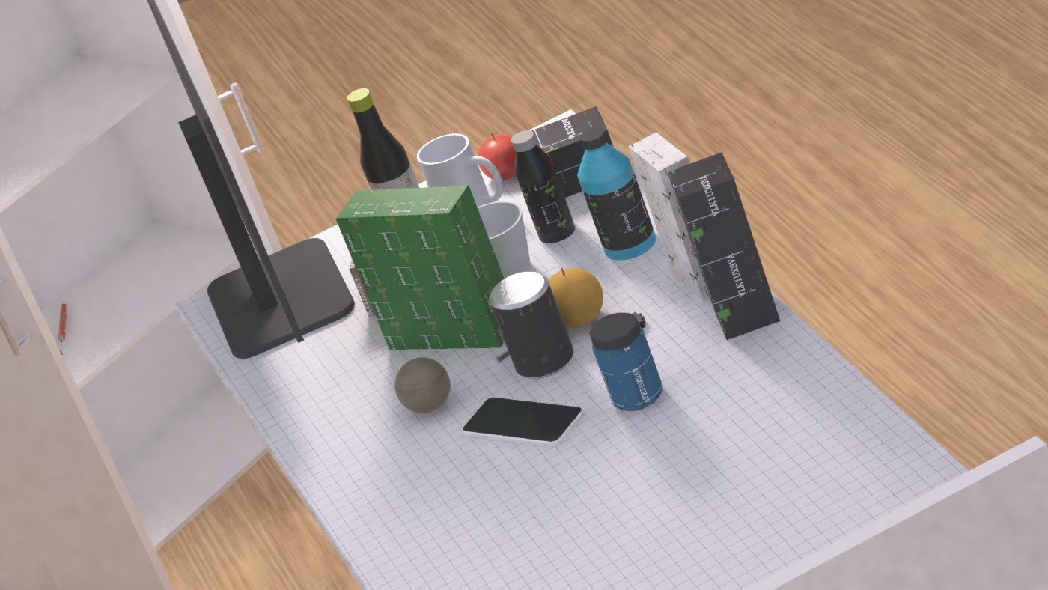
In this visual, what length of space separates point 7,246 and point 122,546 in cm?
53.5

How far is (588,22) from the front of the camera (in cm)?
577.0

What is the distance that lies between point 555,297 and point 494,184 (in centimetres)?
42.9

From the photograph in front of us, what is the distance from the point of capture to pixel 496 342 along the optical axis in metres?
3.712

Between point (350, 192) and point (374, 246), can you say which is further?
point (350, 192)

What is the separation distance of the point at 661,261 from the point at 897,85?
1.556 metres

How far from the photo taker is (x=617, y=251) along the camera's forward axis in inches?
149.22

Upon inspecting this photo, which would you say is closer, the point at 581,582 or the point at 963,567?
the point at 963,567

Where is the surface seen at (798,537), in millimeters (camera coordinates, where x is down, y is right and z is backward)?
(256, 290, -3223)

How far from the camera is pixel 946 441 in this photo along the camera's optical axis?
434.1 centimetres

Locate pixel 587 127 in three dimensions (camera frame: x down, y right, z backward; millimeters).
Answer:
(-217, 82, -3953)

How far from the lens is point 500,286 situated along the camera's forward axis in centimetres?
361.8

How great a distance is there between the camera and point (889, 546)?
2.964 metres

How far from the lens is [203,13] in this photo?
6.354m

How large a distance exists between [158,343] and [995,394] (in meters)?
1.408

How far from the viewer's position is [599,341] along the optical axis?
3466 mm

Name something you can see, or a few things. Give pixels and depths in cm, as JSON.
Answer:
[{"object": "bottle", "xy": [614, 198], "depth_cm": 374.6}, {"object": "can", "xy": [531, 325], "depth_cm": 358.7}]

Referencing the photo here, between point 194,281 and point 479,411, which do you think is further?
point 194,281
